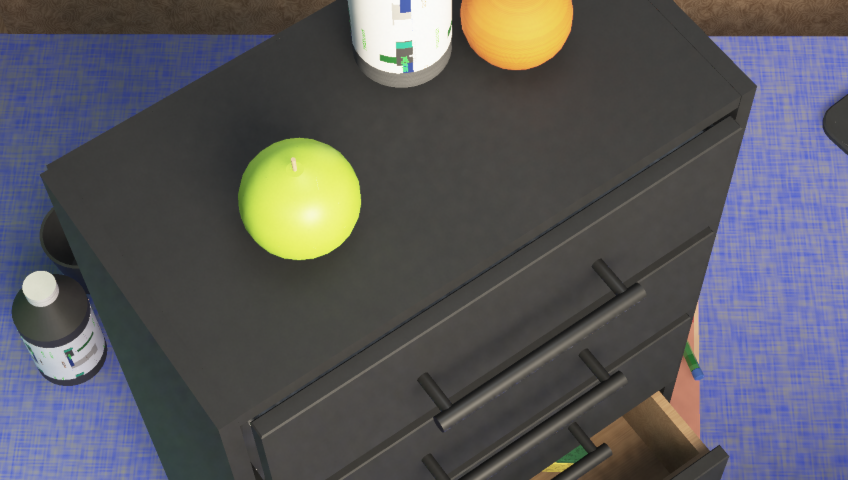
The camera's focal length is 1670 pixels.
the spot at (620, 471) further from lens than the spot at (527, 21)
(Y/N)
Y
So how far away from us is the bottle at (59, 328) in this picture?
152 cm
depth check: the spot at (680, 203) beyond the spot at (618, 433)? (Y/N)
N
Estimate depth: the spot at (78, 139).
174 cm
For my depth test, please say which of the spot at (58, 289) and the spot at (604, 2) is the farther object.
the spot at (58, 289)
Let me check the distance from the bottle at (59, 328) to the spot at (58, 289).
4 cm
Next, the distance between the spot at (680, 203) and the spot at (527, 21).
16 cm
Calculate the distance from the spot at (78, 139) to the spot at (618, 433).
67 cm
